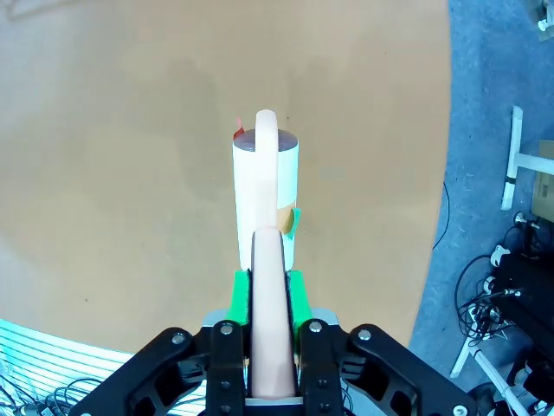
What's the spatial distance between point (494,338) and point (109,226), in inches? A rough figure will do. The distance is about 74 inches.
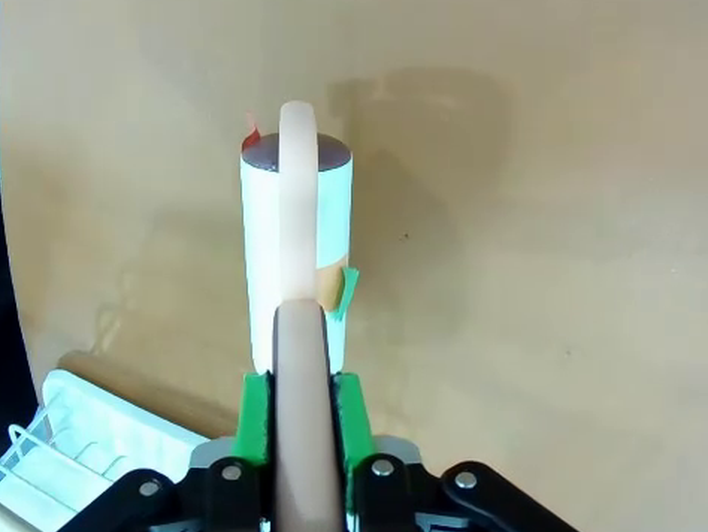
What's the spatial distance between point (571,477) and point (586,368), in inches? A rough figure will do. The distance is about 3 inches.
